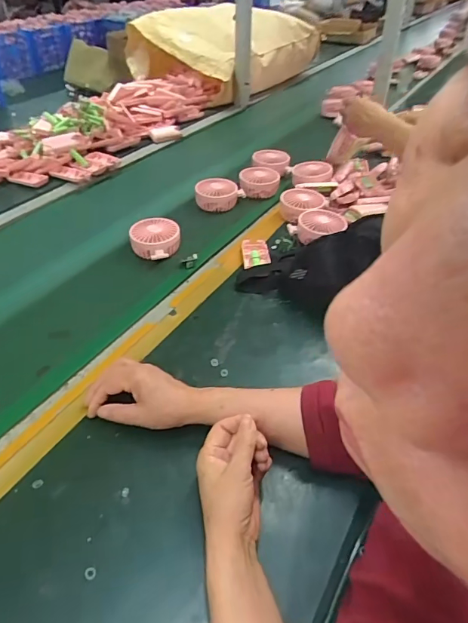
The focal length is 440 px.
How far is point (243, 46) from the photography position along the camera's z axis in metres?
1.31

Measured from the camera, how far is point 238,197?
91.4 cm

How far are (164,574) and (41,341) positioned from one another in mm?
363

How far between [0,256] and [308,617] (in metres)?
0.70

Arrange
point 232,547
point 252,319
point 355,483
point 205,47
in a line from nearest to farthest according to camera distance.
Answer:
1. point 232,547
2. point 355,483
3. point 252,319
4. point 205,47

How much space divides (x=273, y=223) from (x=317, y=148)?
0.58 metres

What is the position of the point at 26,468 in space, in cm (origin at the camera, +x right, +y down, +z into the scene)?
(-22.6, 17.2, 47.5)

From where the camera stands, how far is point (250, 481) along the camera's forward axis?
0.41 metres

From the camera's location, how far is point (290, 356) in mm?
613

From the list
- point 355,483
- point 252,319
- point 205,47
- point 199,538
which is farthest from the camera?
point 205,47

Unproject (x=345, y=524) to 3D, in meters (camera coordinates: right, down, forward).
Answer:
(0.116, 0.222, 0.454)

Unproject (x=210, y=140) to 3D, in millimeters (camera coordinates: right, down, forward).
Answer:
(-65, -467, 1191)

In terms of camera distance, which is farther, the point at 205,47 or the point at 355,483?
the point at 205,47

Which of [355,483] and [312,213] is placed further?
[312,213]

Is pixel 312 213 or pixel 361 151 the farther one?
pixel 361 151

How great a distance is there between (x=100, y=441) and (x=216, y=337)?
21.2cm

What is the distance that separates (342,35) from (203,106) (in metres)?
1.23

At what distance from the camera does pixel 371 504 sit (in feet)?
1.52

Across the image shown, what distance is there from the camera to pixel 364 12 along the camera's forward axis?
2352mm

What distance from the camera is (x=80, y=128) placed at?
1.07 m

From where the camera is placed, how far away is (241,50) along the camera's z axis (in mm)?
1310

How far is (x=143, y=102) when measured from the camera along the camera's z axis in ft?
4.05

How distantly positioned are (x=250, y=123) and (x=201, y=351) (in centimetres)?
91.3
